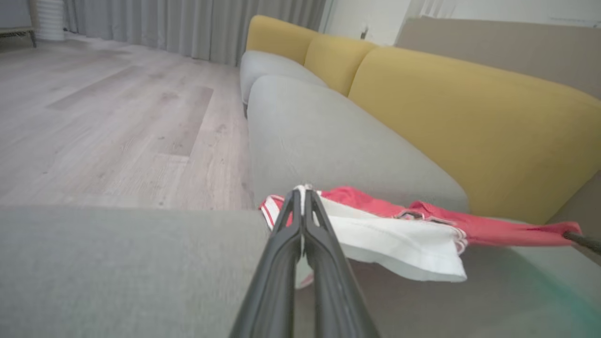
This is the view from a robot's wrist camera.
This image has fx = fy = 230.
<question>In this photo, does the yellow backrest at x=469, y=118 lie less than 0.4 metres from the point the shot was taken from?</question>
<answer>No.</answer>
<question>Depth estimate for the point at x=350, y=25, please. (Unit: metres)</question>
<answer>Roughly 2.221 metres.</answer>
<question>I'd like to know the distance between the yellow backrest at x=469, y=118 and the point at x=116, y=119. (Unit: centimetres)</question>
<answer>Roughly 152.6 centimetres.</answer>
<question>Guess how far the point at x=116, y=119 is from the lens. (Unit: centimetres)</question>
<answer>Roughly 112.5 centimetres.</answer>
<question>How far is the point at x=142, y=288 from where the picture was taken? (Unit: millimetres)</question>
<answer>Roughly 182 millimetres.</answer>
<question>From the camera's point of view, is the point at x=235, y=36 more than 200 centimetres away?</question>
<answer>Yes.</answer>
